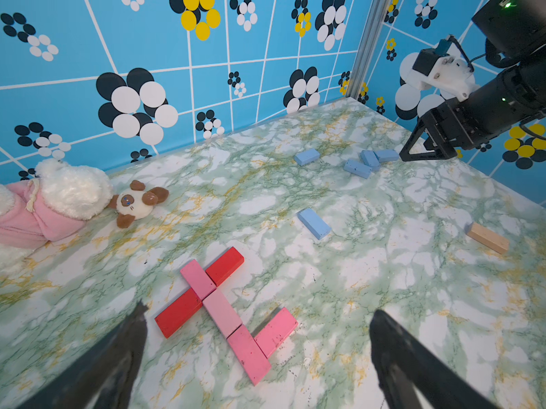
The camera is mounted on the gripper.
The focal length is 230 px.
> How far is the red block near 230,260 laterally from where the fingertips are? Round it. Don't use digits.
Left four centimetres.
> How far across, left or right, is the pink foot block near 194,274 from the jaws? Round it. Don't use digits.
Left ten centimetres.
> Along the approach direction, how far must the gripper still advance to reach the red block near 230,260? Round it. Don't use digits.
Twenty-four centimetres.
